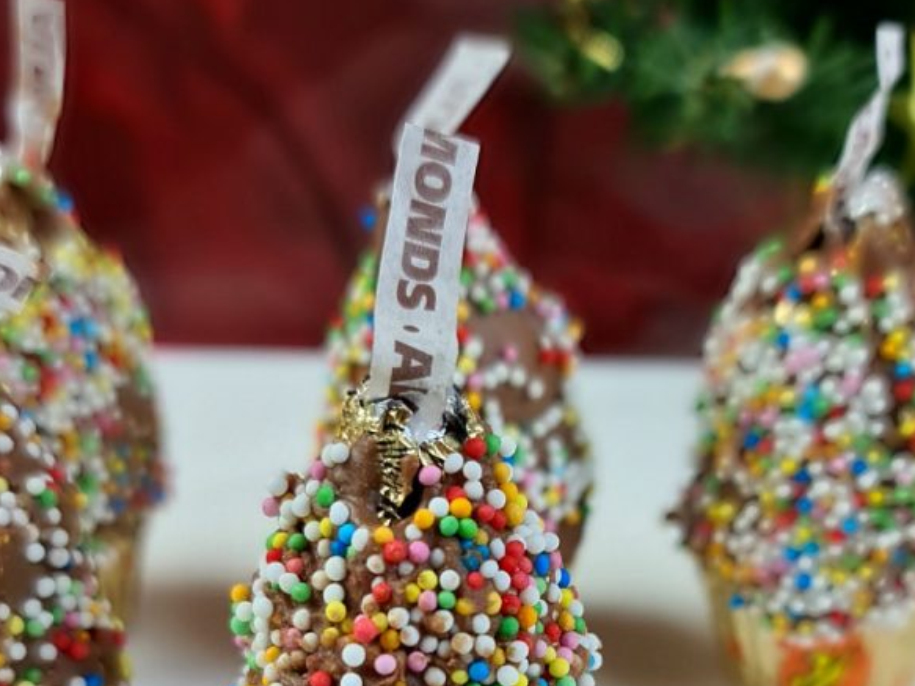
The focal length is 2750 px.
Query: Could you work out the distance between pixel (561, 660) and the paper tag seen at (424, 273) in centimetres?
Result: Straight line: 3.4 centimeters.
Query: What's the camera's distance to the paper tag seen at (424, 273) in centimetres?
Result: Roughly 21.6 centimeters from the viewpoint.
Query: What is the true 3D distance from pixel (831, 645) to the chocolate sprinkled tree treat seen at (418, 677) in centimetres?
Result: That's roughly 7.9 centimeters.
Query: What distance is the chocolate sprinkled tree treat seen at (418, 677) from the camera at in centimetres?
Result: Estimated at 22.0 centimeters.
